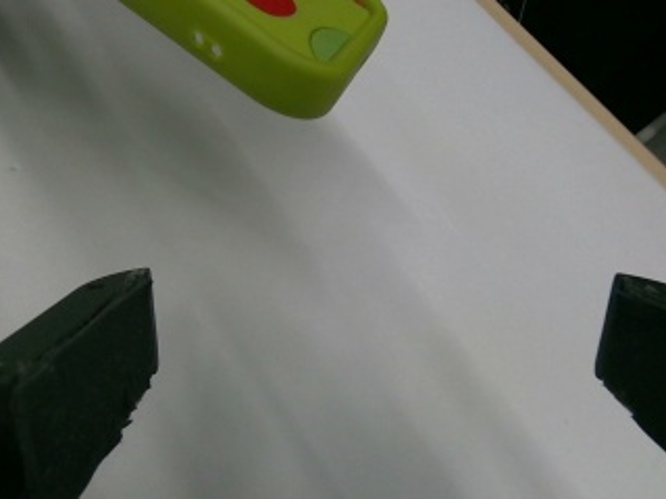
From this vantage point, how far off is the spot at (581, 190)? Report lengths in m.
It's 0.283 m away.
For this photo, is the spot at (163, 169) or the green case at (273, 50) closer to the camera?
The nearer one is the green case at (273, 50).
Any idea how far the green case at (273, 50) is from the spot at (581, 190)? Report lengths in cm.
24.6 cm
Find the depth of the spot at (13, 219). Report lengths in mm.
Estimated at 142 mm.
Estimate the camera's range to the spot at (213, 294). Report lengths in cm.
Its depth is about 15.4 cm.
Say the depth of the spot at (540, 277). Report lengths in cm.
Roughly 22.3 cm.
